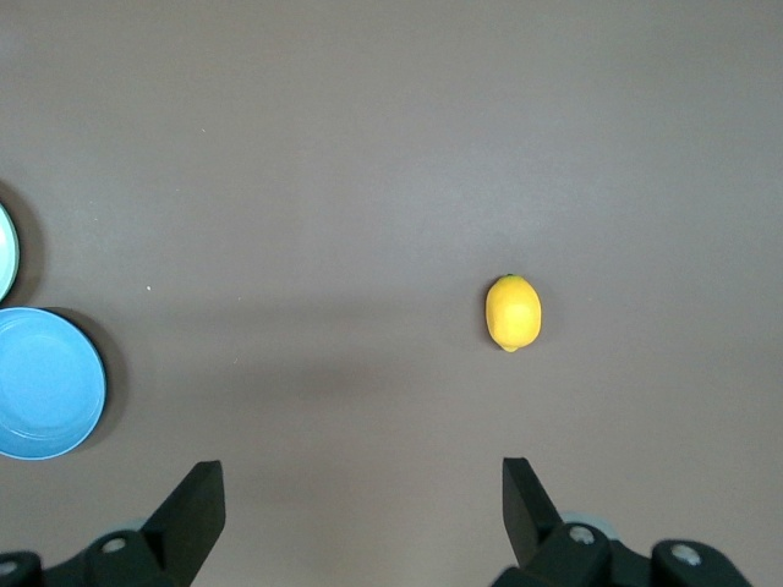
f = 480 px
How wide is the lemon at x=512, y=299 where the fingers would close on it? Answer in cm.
approximately 7 centimeters
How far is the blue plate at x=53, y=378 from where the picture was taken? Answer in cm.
approximately 61 centimeters
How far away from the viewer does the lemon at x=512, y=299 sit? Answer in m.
approximately 0.55 meters
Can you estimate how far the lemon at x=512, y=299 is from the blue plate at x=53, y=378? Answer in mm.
approximately 591 millimeters
